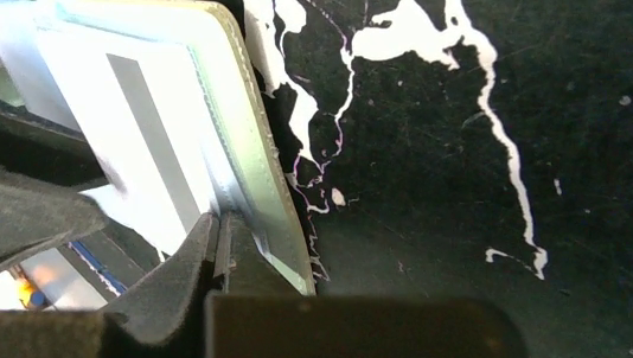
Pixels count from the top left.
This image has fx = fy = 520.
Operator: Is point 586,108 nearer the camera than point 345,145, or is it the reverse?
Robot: Point 586,108.
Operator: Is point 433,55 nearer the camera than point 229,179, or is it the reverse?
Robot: Point 433,55.
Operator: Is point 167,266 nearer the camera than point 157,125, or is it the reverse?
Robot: Point 167,266.
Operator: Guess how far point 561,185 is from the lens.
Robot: Approx. 0.081 m.
